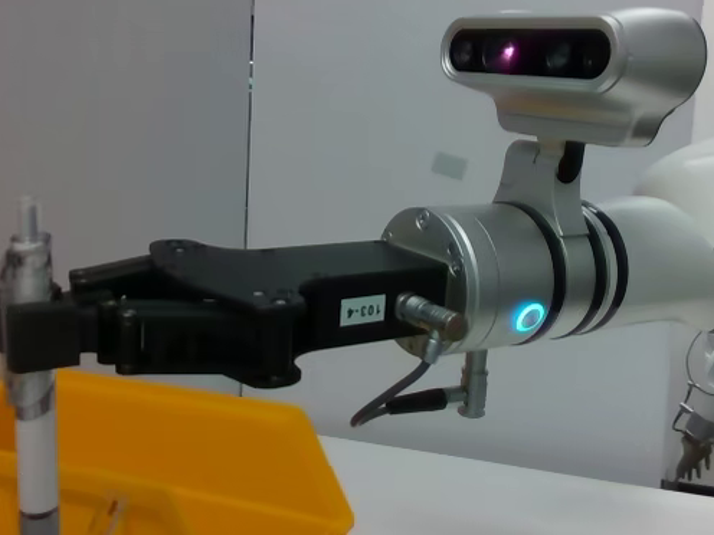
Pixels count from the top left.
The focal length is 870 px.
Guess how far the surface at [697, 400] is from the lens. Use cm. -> 196.7
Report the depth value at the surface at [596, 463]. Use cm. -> 80.7
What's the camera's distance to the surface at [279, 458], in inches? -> 19.9
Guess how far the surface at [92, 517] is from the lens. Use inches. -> 15.7
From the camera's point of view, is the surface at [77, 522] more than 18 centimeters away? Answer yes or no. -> yes
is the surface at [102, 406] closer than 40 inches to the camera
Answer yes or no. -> yes
